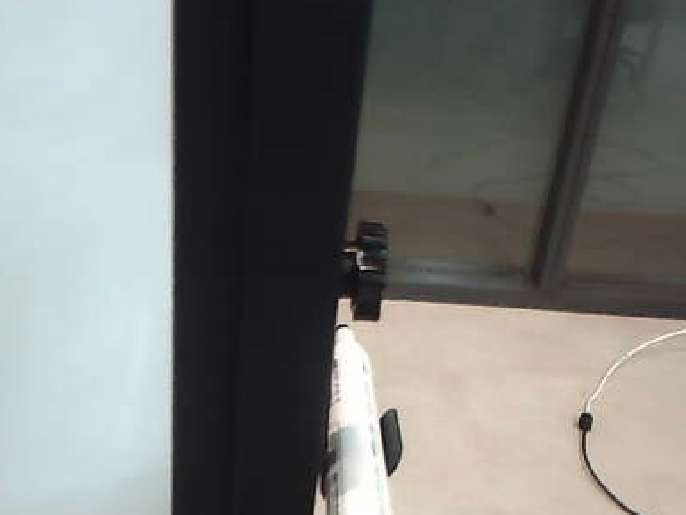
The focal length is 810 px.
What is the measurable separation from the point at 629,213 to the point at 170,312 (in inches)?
74.22

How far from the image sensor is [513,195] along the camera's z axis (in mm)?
1923

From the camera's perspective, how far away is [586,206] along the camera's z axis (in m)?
1.915

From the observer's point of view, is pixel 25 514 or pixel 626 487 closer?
pixel 25 514

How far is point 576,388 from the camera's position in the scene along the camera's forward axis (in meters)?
1.730

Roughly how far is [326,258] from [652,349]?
1.916 m

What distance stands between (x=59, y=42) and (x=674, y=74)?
182.5 cm

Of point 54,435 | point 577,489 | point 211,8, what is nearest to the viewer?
point 211,8

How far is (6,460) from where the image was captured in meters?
0.201

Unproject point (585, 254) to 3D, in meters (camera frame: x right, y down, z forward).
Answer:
(0.589, -0.006, 1.973)

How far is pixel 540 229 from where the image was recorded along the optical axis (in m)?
1.952

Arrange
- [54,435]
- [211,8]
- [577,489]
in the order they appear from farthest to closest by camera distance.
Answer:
[577,489], [54,435], [211,8]

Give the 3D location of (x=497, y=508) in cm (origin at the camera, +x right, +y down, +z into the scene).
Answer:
(26.6, 43.1, 136.6)

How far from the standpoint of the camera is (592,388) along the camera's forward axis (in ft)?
5.696

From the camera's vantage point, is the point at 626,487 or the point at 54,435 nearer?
the point at 54,435

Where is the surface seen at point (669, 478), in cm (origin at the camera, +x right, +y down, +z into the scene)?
(60.8, 41.1, 148.3)

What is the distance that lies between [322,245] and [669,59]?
179.5cm

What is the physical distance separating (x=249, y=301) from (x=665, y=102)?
182.3 centimetres

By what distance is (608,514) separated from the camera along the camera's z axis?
138.1cm

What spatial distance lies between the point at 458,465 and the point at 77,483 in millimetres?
1329

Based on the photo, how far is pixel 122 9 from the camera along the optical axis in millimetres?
155

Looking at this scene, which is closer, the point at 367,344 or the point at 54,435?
the point at 54,435

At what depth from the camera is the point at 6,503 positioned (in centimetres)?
20.7
